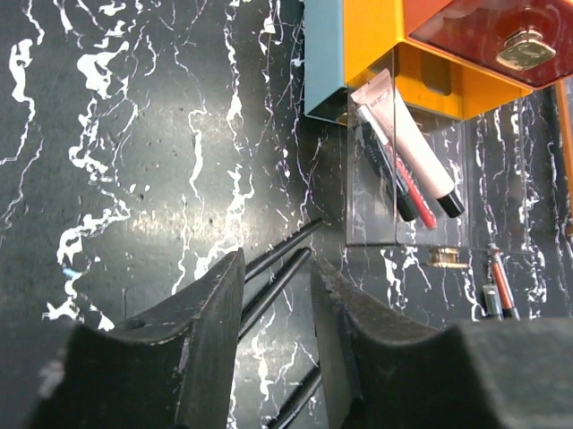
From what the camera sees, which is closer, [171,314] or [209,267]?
[171,314]

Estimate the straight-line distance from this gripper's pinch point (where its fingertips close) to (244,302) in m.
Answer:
0.190

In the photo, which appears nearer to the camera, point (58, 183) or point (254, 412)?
point (58, 183)

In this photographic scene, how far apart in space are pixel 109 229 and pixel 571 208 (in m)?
0.704

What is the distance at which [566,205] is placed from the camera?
592 millimetres

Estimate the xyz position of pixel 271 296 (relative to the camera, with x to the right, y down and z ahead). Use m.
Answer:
(-0.008, 0.074, 0.328)

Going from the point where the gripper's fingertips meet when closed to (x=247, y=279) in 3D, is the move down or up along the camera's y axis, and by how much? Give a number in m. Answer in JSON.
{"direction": "down", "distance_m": 0.039}

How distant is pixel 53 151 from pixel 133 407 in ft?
0.939

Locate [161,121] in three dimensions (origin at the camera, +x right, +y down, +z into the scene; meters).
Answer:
(-0.107, -0.087, 0.316)

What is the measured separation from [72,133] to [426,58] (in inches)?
13.51

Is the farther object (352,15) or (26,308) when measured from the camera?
(352,15)

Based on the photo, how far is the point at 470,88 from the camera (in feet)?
1.192

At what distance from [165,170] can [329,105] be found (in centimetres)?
17.1

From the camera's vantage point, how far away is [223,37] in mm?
355

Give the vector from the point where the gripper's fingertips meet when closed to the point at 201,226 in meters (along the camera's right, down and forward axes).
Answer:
(-0.069, -0.010, 0.170)

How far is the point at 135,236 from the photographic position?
0.965 ft

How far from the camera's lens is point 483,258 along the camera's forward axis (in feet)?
1.584

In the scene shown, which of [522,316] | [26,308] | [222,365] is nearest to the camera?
[222,365]

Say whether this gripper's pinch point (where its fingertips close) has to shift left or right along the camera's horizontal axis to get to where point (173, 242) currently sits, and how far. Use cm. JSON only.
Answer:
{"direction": "left", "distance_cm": 9.2}

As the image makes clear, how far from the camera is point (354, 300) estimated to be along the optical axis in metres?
0.092

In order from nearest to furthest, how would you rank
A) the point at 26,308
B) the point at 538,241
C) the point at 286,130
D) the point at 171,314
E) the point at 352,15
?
the point at 171,314, the point at 26,308, the point at 352,15, the point at 286,130, the point at 538,241

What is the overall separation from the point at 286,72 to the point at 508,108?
399mm

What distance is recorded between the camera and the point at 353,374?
0.210 ft

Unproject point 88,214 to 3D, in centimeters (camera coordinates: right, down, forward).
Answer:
(-15.4, -0.2, 28.1)

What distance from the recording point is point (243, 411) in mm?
313

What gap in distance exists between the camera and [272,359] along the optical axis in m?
0.331

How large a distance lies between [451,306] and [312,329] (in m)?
0.206
